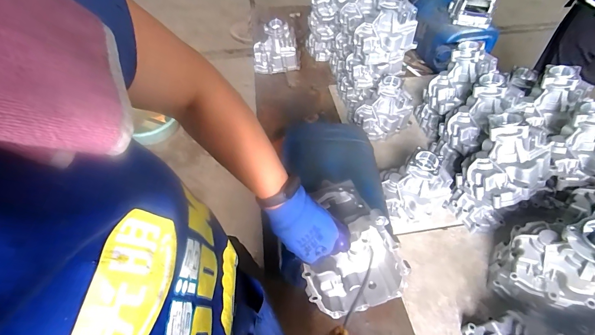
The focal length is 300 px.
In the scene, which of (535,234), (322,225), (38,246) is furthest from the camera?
(535,234)

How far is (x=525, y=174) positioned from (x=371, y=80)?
645mm

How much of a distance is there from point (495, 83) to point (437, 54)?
0.576 m

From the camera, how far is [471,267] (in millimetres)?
882

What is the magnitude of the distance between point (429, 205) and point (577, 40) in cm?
99.7

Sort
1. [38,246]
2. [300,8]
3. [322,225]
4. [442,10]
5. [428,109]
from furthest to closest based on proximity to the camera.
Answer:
[300,8] > [442,10] > [428,109] > [322,225] > [38,246]

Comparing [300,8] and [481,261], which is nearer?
[481,261]

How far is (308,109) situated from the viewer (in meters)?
1.356

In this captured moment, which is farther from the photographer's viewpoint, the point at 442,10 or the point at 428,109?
the point at 442,10

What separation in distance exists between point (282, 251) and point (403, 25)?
0.939m

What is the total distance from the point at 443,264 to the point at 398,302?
19.1 cm

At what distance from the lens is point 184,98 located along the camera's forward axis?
32.4cm

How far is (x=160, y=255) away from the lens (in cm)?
17.7

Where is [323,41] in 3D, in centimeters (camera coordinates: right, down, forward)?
(13.4, -64.4, 152.5)

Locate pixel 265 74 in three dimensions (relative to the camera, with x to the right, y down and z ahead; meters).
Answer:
(-0.162, -0.474, 1.525)

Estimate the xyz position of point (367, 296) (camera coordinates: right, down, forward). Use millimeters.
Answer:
(145, 265, 615)

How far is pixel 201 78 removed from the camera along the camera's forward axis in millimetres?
320

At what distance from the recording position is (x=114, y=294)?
15.3 cm

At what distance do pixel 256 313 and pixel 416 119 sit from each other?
1161mm

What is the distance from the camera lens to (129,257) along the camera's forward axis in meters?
0.163

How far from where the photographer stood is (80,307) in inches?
5.60

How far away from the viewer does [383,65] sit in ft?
3.905

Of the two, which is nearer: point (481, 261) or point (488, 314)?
point (488, 314)
